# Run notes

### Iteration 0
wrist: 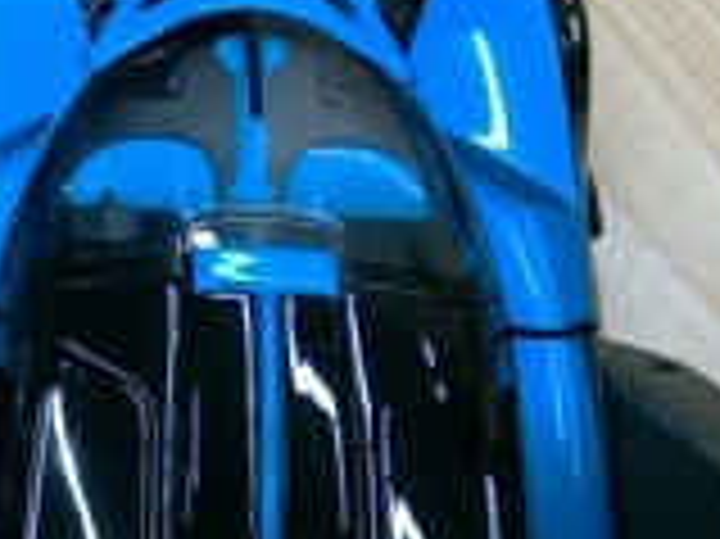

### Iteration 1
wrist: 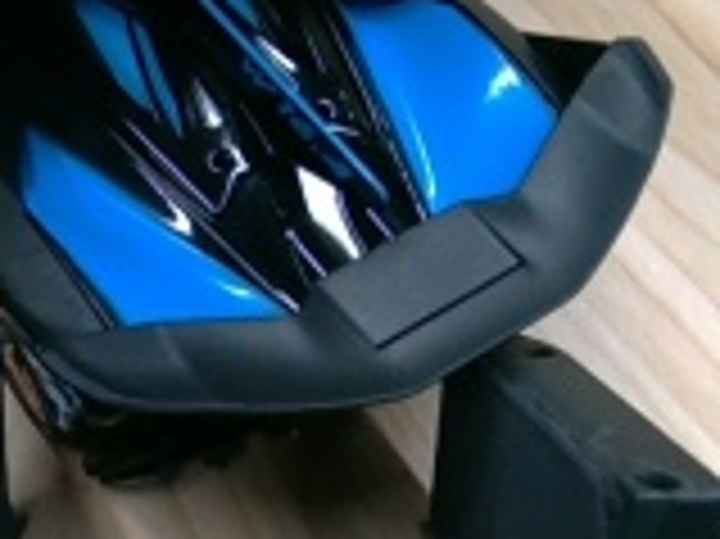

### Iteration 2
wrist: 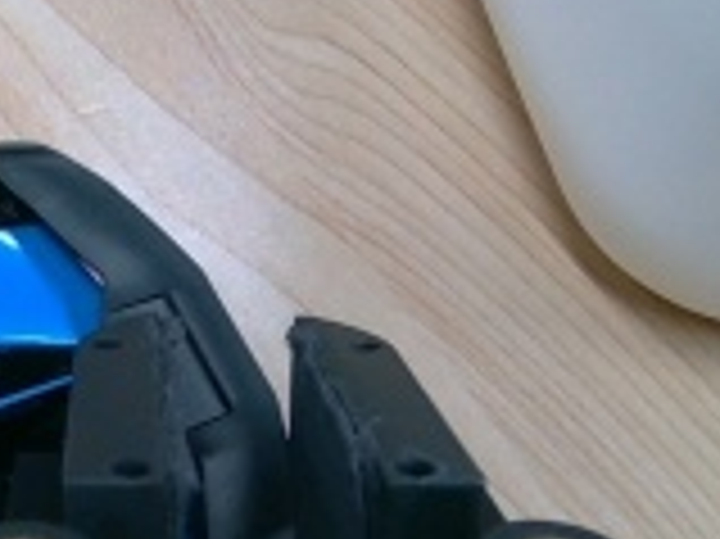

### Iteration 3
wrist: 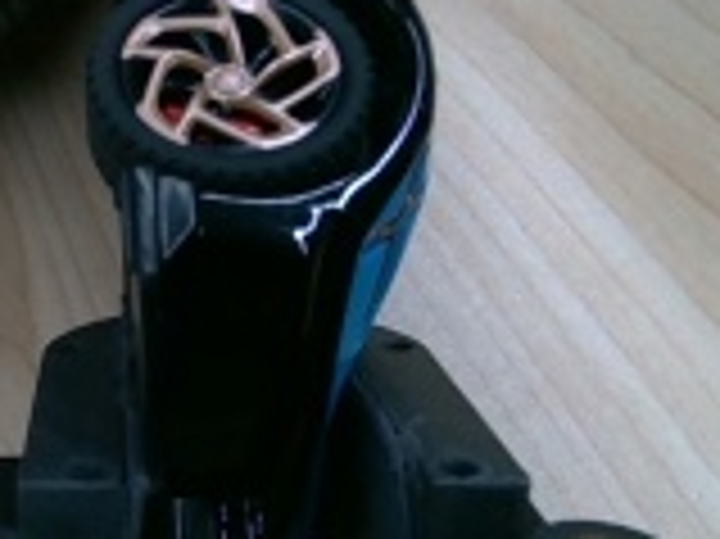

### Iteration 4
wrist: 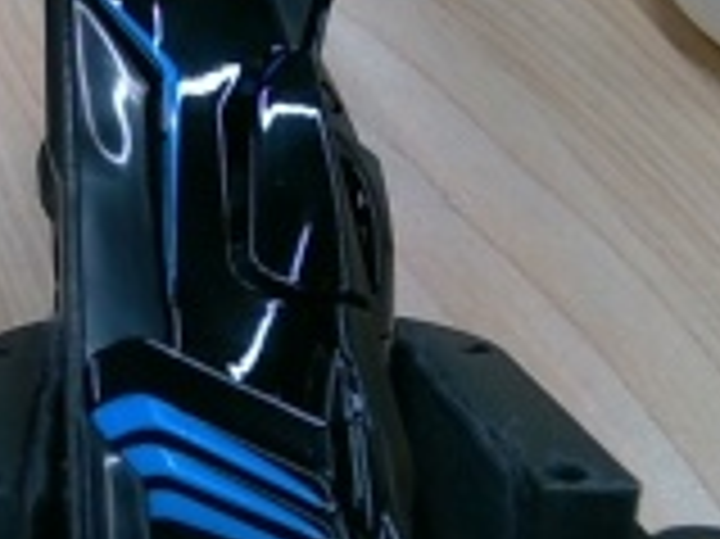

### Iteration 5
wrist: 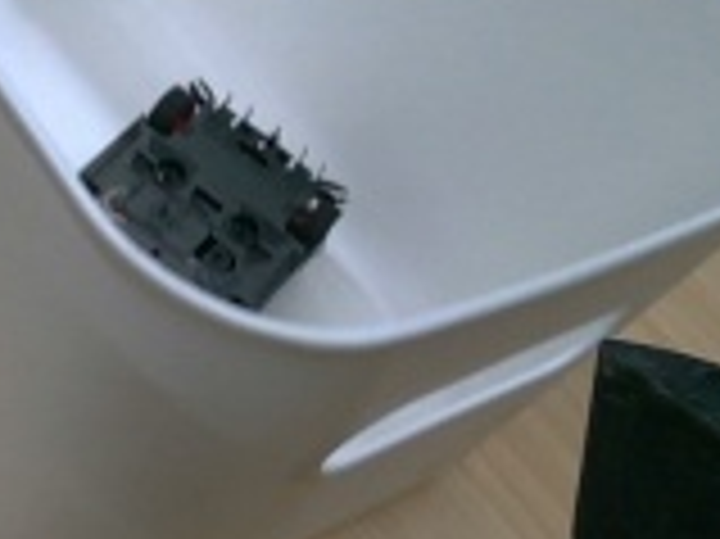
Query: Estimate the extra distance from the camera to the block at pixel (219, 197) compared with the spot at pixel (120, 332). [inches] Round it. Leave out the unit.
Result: 6
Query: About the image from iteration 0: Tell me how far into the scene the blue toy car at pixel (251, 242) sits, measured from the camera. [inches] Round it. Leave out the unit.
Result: 3
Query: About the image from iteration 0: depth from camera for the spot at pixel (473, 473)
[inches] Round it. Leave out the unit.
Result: 3
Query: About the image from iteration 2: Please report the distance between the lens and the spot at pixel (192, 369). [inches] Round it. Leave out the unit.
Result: 4
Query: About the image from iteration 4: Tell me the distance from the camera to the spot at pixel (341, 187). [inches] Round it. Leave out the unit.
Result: 3
